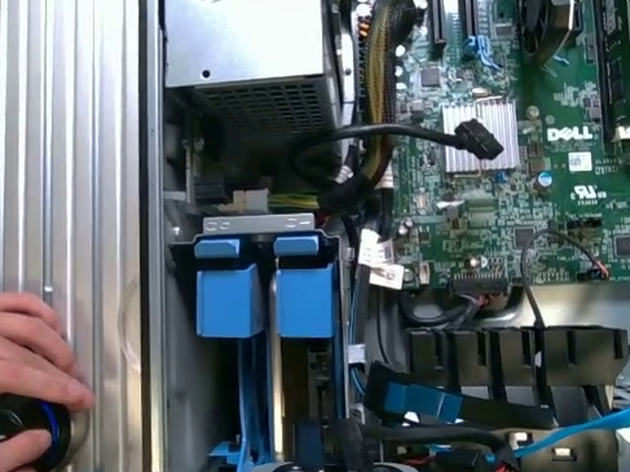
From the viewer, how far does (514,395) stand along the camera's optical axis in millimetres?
246

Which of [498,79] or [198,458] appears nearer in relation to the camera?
[198,458]

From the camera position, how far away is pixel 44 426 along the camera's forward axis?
1.076 feet

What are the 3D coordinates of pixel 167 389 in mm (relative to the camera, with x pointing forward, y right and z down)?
(195, -58, 60)

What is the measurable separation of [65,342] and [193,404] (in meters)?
0.20

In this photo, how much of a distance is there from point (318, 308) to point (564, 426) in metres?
0.14

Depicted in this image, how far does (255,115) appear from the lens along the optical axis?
0.24 metres

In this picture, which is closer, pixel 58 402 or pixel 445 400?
pixel 445 400

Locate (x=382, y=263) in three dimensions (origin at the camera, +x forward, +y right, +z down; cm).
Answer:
(27.0, 3.5, 1.4)

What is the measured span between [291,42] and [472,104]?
0.581 ft

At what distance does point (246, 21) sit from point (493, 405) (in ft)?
0.54

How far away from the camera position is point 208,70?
19.9cm

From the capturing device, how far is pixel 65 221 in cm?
38.4

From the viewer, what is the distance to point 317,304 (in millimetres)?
197

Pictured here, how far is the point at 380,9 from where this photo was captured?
26.2cm

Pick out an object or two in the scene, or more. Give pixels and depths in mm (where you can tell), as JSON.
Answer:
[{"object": "disk", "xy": [303, 295], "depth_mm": 198}, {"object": "ribbed grey metal panel", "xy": [44, 122], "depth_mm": 394}, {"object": "green circuit board", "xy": [549, 186], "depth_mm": 326}, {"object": "perforated grey metal power box", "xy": [243, 49], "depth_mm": 198}, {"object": "round black knob", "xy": [12, 432], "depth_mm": 310}, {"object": "flat blue cable", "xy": [616, 418]}]

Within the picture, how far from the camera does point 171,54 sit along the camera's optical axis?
0.659 feet

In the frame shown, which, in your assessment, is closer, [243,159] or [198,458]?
[198,458]
